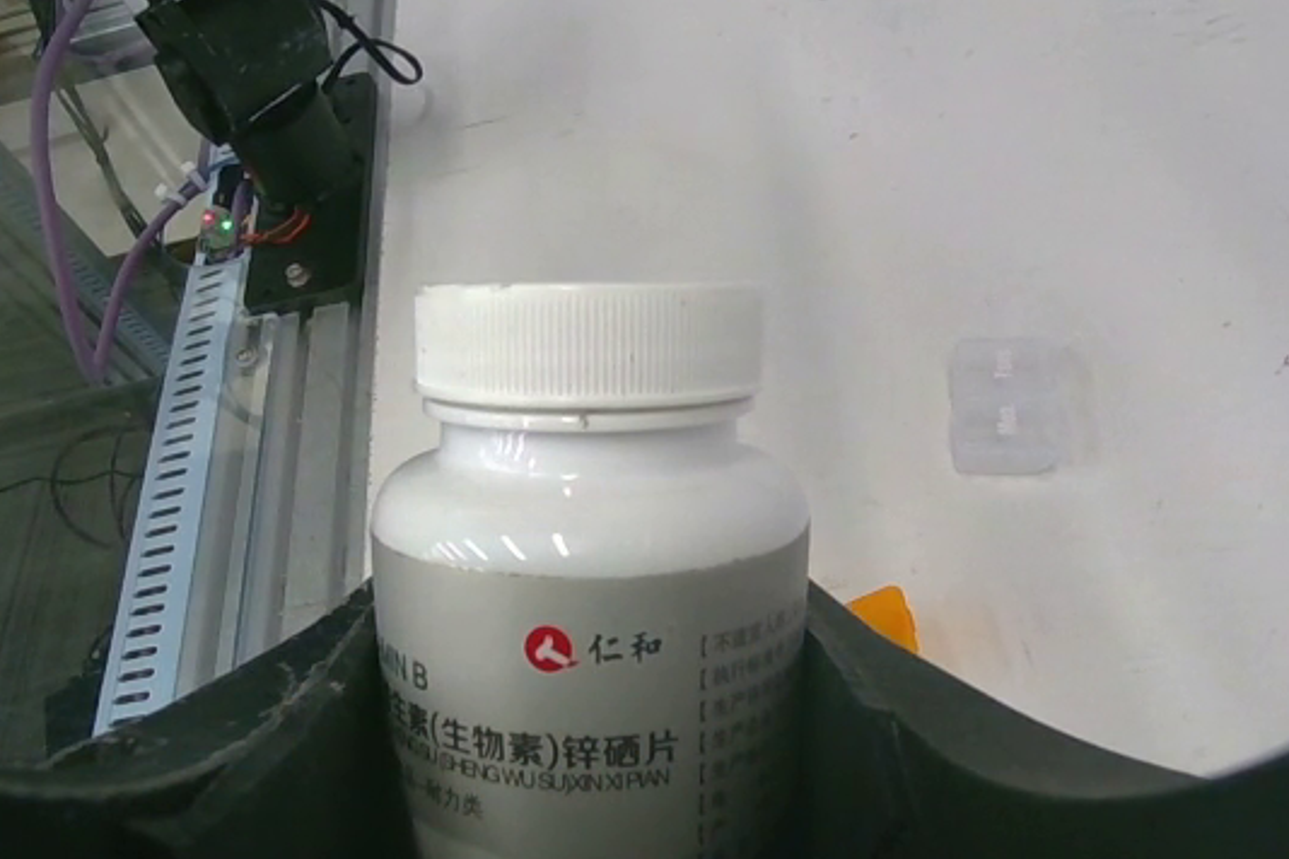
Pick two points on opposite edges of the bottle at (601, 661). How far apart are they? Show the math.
Physical size ≈ 4.7 cm
Edges: (380, 661), (800, 661)
Apparent size = 800 − 380 = 420 px
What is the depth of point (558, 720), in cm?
9.1
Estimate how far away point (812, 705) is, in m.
0.108
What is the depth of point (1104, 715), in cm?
33.5
